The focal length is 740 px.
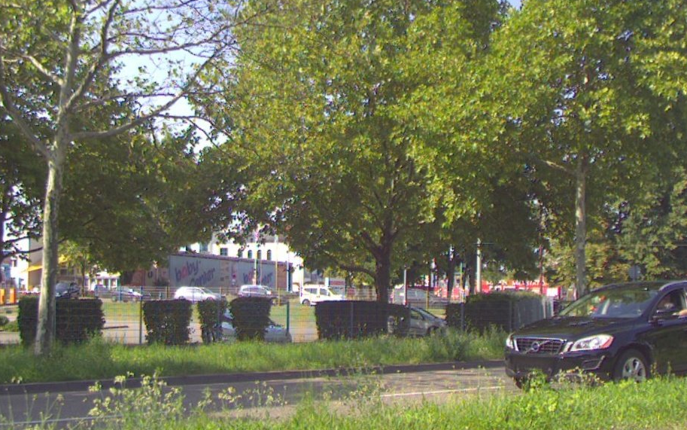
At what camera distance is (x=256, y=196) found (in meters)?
23.5

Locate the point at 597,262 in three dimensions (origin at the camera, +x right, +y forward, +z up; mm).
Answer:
(24299, 74491, -4546)

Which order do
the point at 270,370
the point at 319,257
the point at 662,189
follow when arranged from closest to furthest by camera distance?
the point at 270,370 → the point at 319,257 → the point at 662,189

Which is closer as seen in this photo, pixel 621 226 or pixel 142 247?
pixel 142 247

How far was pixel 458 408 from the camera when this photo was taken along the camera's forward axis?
6.55 meters

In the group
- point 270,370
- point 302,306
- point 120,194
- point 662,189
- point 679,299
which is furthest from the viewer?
point 662,189

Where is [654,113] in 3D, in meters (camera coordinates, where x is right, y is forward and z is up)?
(9.07, 23.26, 2.82)

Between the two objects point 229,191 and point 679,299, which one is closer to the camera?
point 679,299

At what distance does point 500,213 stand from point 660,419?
24.7 m

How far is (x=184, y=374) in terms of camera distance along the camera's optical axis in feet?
40.5

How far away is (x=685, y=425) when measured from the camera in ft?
22.3

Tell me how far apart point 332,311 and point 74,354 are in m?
13.4

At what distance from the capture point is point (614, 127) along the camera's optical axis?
21.1 metres

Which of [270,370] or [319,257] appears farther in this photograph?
[319,257]

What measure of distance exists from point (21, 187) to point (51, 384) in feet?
46.0

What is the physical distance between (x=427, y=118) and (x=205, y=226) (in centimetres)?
1026

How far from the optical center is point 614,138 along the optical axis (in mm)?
23913

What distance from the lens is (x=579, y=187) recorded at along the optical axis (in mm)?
21951

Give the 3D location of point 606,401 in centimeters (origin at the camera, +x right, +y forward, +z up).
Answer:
(244, 712, -168)

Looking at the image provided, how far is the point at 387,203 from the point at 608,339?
60.2 feet

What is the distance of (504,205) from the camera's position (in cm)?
2846

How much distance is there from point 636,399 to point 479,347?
9542 millimetres

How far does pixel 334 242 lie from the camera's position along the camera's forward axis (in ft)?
83.2
